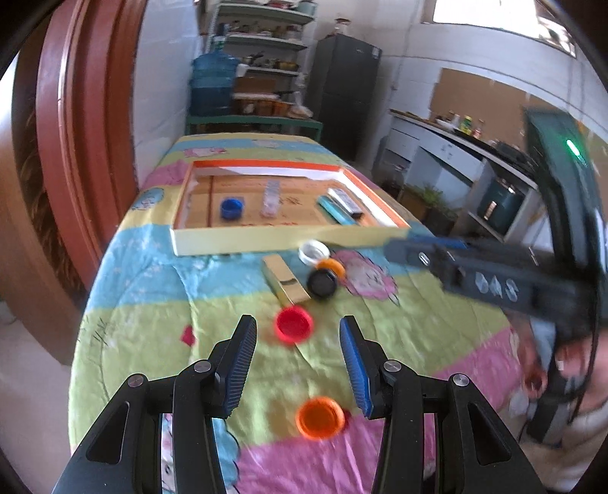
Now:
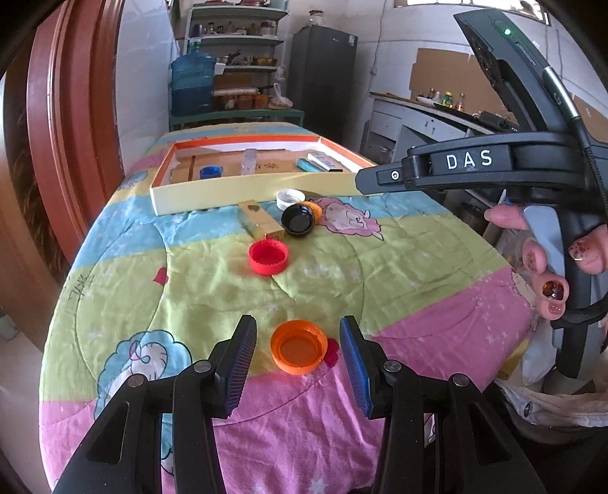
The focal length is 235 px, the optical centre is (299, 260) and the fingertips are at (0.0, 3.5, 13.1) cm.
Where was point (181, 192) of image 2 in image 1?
[204, 237]
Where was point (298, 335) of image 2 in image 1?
[320, 409]
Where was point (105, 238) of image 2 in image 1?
[122, 275]
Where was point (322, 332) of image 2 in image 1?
[339, 406]
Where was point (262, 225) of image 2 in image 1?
[287, 287]
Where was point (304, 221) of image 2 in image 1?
[328, 285]
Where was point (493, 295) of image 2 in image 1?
[488, 360]
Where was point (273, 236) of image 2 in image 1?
[299, 304]
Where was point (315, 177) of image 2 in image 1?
[340, 231]
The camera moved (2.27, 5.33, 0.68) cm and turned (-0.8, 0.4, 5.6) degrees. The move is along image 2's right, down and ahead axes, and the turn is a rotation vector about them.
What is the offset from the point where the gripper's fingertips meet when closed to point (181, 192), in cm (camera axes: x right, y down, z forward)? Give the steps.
In image 1: (204, 237)
Lens distortion: too large to triangulate
Estimated depth ≈ 21.3 cm
Right of the camera ≈ -12.2 cm
Down from the camera ≈ -6.9 cm
Offset = (right, down, depth) − fingertips = (-12.2, -6.9, 21.3) − (0.0, 3.5, 13.1) = (-12.2, -10.4, 8.2) cm
If I closed now, would that point be between the fingertips? no
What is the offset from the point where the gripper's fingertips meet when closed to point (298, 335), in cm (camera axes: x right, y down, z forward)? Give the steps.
In image 1: (320, 409)
Lens distortion: too large to triangulate
Estimated depth ≈ 13.2 cm
Right of the camera ≈ 0.0 cm
Down from the camera ≈ 4.4 cm
Offset = (right, down, depth) − fingertips = (0.0, 4.4, 13.2) − (0.0, 3.5, 13.1) = (0.0, 0.9, 0.1) cm
If I closed now, would that point be between the fingertips? yes
